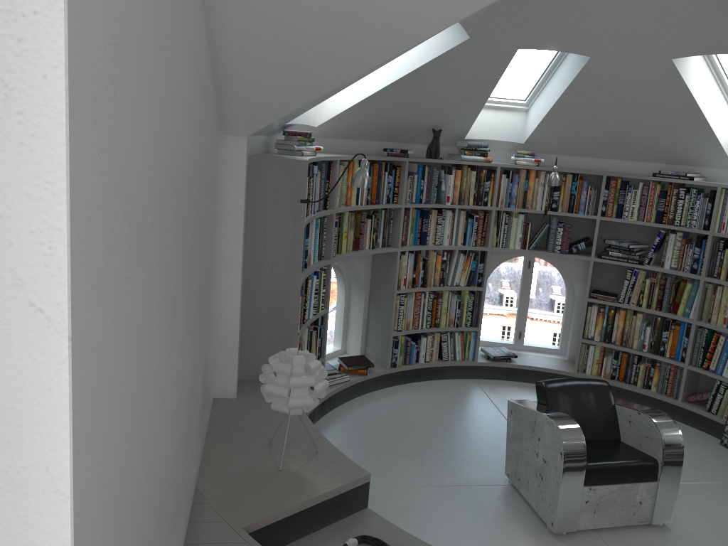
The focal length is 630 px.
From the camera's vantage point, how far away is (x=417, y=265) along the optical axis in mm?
5620

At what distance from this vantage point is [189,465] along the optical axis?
7.90 ft

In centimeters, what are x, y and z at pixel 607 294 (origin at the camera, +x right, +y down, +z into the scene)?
(224, 37, 579)

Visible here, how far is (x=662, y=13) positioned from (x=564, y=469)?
2.99 m

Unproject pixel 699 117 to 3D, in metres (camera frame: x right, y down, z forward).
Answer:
(2.62, -1.06, 4.91)

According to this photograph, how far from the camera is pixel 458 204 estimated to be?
5.69 m

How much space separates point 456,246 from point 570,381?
186cm

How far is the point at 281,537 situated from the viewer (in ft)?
8.59

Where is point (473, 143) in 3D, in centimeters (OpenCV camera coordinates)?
(97, -98, 558)

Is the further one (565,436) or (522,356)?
(522,356)

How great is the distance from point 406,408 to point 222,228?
261 centimetres

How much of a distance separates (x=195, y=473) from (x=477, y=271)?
374 cm

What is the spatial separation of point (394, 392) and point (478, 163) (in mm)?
2160

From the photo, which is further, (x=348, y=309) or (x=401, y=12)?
(x=348, y=309)

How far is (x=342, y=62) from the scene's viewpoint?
2551mm

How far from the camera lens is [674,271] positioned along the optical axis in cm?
537

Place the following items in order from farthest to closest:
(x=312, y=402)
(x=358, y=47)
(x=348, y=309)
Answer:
(x=348, y=309)
(x=312, y=402)
(x=358, y=47)

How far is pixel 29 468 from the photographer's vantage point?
0.84 meters

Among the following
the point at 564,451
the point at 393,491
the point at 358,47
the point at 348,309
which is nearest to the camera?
the point at 358,47

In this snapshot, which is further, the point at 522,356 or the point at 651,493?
the point at 522,356

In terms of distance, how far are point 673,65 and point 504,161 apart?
1.79 meters

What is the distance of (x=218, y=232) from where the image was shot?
132 inches

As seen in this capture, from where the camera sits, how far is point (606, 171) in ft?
19.0
